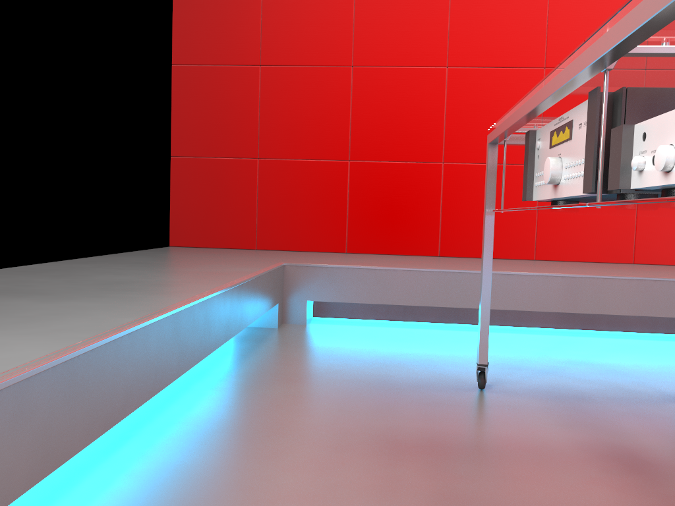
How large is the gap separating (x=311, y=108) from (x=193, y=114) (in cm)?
65

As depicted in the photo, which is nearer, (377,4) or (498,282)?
(498,282)

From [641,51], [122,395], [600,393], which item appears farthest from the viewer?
[600,393]

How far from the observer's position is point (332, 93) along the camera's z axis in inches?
123

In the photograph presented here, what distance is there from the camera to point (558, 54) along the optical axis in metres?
3.01

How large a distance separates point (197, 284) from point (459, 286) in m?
1.14

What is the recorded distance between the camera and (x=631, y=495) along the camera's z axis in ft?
3.23

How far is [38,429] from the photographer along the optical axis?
74 centimetres

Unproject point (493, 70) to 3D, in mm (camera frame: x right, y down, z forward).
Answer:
(813, -950, 3048)

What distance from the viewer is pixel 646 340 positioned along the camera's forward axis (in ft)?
7.59

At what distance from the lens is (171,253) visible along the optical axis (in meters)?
2.74

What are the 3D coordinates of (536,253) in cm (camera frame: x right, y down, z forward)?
(105, 0, 308)

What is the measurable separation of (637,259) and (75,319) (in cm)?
283

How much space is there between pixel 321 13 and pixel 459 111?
90 centimetres

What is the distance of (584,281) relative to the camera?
2293mm

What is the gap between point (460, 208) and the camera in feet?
10.2

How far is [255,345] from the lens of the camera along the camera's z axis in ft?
6.58

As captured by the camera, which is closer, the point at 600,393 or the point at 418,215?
the point at 600,393

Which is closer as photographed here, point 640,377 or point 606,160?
point 606,160

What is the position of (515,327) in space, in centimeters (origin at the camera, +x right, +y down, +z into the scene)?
(76, 32, 249)

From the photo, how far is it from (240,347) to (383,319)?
809mm

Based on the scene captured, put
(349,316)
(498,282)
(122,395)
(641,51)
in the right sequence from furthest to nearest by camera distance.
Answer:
(349,316)
(498,282)
(122,395)
(641,51)

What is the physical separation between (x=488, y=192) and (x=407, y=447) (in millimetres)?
691
